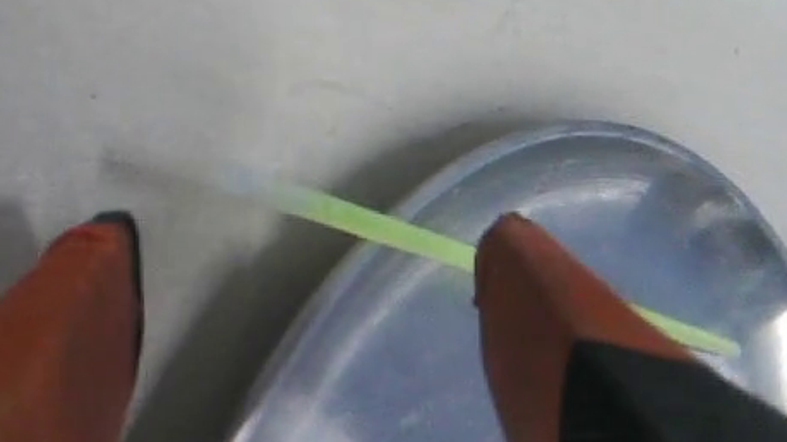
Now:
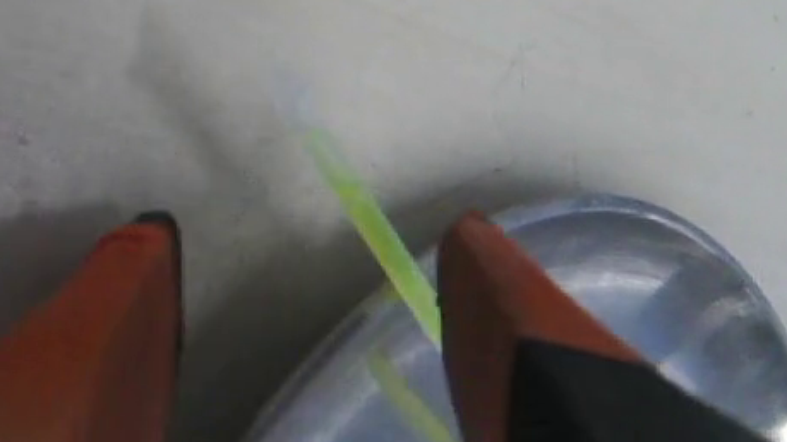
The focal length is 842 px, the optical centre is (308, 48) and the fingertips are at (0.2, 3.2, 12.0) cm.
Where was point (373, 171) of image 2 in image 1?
[382, 112]
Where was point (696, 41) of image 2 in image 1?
out of view
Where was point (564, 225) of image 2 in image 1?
[557, 148]
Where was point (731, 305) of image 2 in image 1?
[715, 209]
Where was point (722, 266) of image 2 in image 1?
[708, 179]
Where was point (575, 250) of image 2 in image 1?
[567, 170]
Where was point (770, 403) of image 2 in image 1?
[770, 304]
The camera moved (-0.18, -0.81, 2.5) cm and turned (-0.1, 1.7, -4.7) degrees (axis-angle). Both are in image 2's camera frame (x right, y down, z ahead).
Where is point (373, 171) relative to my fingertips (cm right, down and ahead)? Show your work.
In image 1: (382, 112)
Lens distortion: small
Corrected for the turn = (382, 112) rotated by (0.1, -1.7, 4.7) degrees = (351, 115)
Shift in y = 115 - 171 = -56 px
Pixels from centre = 115 - 48 = 67 px
Depth = (focal length · move down - pixels from centre · move ahead) / shift = (842 · (-0.81) - 67 · 2.5) / (-56) = (-682.02 - 167.5) / (-56) = -849.52 / (-56) = 15.2 cm
Right of the camera = (x - centre x) · depth / focal length = (373 - 308) · 15.2 / 842 = 1.2 cm
Down from the camera = (y - centre y) · depth / focal length = (171 - 48) · 15.2 / 842 = 2.2 cm
From the fingertips = (right, down, depth) - fingertips = (1.2, 2.2, 15.2) - (0.2, 3.2, 12.0) = (1.0, -1.0, 3.2) cm
If I closed now, would that point be between the fingertips? no
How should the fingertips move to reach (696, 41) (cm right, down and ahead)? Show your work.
In image 1: out of view, so can't triangulate
Depth ≈ 24.2 cm
Right of the camera ≈ 11.0 cm
Down from the camera ≈ -0.2 cm
From the fingertips = (right, down, depth) - fingertips = (11.0, -0.2, 24.2) - (0.2, 3.2, 12.0) = (10.8, -3.4, 12.2) cm
If I closed now, would that point be between the fingertips? no
